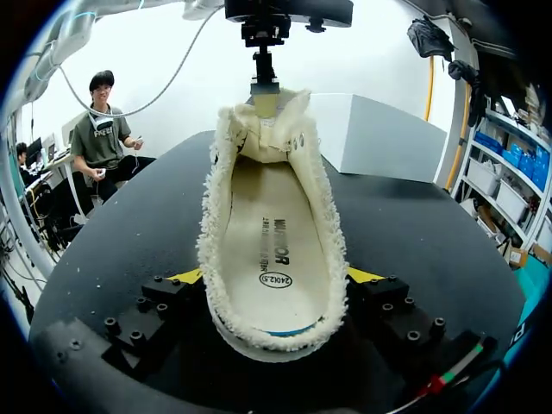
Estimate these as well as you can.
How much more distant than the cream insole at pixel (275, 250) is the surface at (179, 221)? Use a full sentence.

From the viewpoint, the surface at (179, 221) is farther than the cream insole at pixel (275, 250) by approximately 5.7 centimetres.

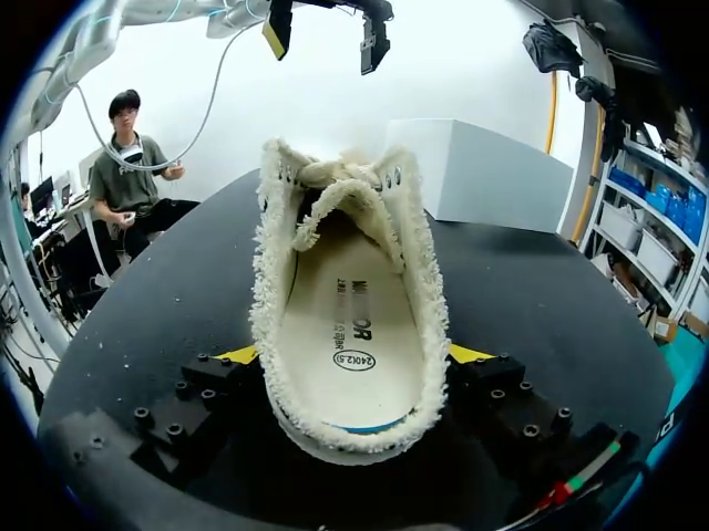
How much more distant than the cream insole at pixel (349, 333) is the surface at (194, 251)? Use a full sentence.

From the viewpoint, the surface at (194, 251) is farther than the cream insole at pixel (349, 333) by approximately 9.8 centimetres.

